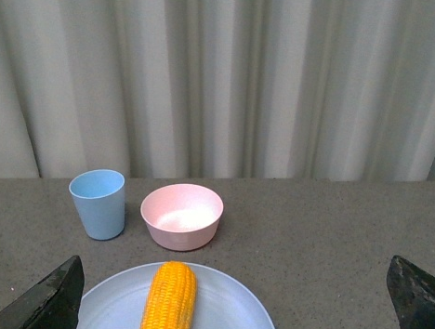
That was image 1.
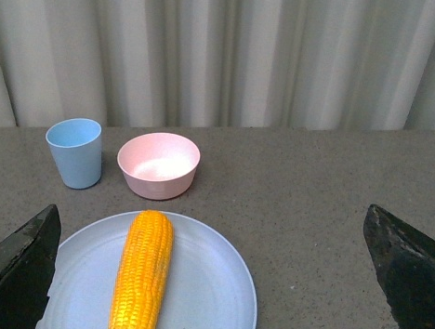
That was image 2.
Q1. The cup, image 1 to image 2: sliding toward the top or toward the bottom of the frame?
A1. toward the top

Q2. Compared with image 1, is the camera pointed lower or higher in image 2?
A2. lower

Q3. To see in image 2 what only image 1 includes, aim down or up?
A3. up

